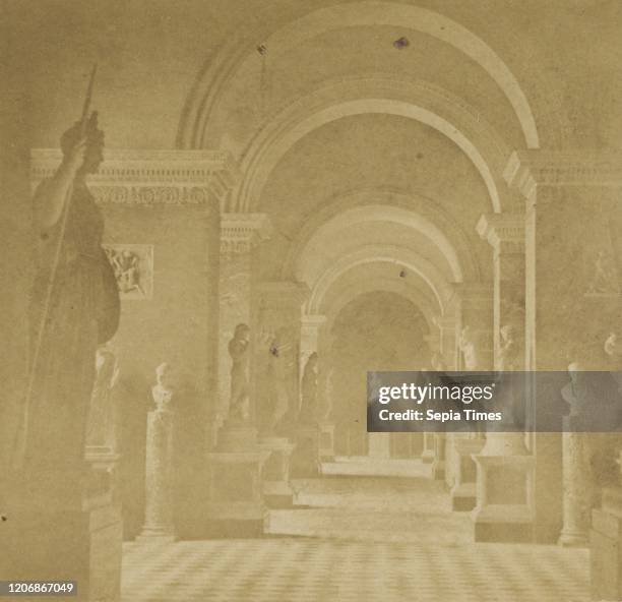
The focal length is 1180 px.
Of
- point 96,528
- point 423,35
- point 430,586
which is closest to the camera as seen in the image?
point 96,528

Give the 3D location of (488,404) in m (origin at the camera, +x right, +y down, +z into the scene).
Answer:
(2.51, 1.46, 16.77)

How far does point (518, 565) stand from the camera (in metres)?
12.5

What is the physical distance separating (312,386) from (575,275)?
1147 centimetres

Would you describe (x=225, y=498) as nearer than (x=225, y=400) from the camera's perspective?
Yes

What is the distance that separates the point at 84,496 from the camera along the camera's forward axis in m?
8.04

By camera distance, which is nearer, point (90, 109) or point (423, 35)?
point (90, 109)

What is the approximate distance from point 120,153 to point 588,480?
6825mm

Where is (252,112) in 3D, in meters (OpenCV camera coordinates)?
(-0.96, -3.10, 19.42)

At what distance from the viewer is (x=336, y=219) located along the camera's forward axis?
2561cm

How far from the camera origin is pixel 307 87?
63.5 feet

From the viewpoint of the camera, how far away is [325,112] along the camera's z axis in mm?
19969

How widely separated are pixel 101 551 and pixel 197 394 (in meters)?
6.31

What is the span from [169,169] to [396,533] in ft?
18.5

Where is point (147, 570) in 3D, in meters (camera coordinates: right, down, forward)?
(-1.58, 2.61, 11.44)

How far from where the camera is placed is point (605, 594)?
884 centimetres

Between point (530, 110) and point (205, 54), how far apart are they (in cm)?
404

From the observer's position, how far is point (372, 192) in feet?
78.2

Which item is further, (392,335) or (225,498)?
(392,335)

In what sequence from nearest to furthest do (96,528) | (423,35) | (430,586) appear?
(96,528), (430,586), (423,35)

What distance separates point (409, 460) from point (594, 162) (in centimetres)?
2435

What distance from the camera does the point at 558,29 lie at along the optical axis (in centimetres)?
1421

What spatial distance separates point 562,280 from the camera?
14.6 metres
